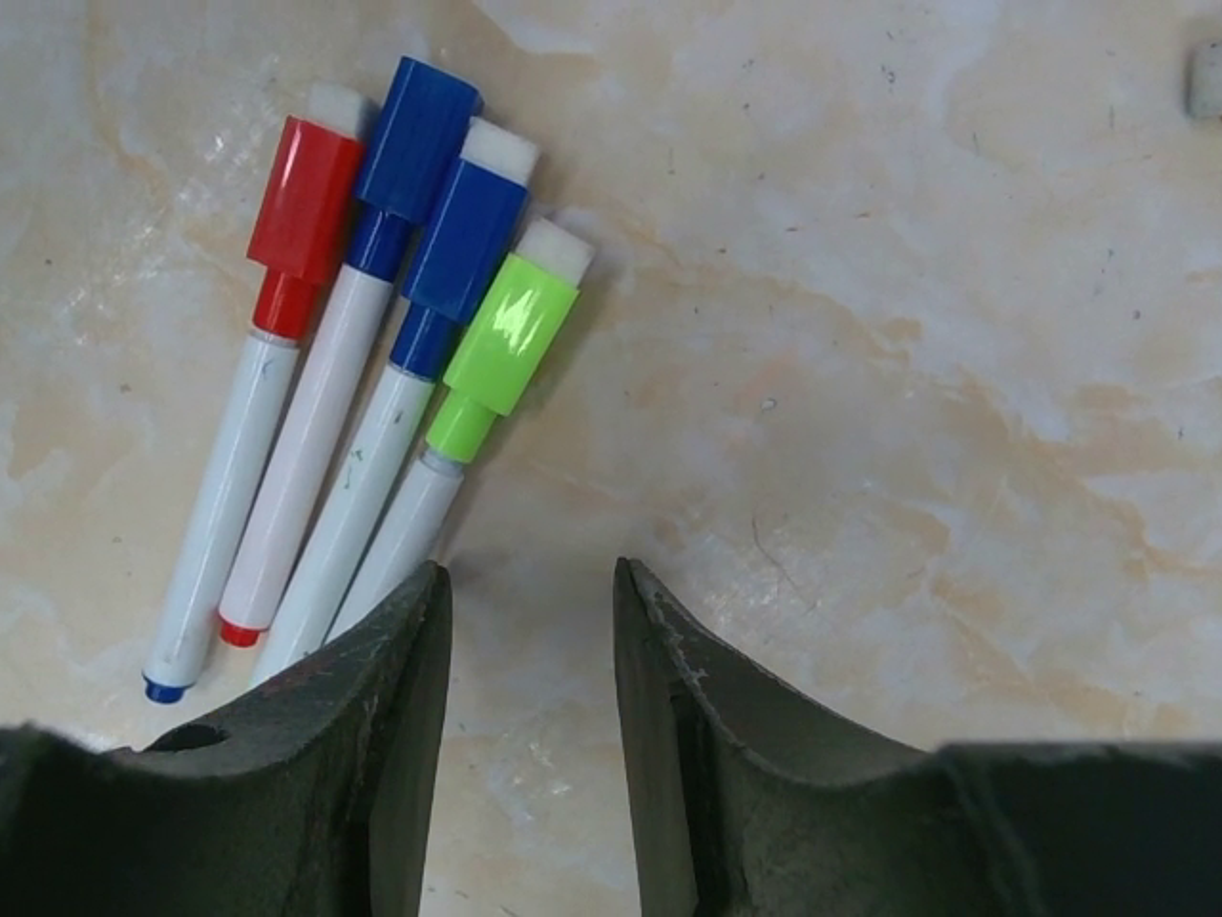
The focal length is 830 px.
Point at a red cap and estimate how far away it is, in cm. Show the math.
Pixel: (314, 163)
Opposite edges: (271, 333), (327, 130)
Span in pixels = √((327 − 271)² + (333 − 130)²) = 211 px
True span ≈ 3.4 cm
Depth = focal length × true span / span in pixels = 830 × 3.4 / 211 = 13.4 cm
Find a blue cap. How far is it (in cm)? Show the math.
Pixel: (415, 142)
Opposite edges: (356, 268), (444, 74)
Span in pixels = √((444 − 356)² + (268 − 74)²) = 213 px
True span ≈ 3.3 cm
Depth = focal length × true span / span in pixels = 830 × 3.3 / 213 = 12.9 cm
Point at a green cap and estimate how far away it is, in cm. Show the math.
Pixel: (527, 300)
Opposite edges: (444, 455), (546, 269)
Span in pixels = √((546 − 444)² + (455 − 269)²) = 212 px
True span ≈ 3.6 cm
Depth = focal length × true span / span in pixels = 830 × 3.6 / 212 = 14.1 cm
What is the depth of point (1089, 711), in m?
0.156
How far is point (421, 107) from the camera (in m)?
0.126
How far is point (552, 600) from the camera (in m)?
0.154
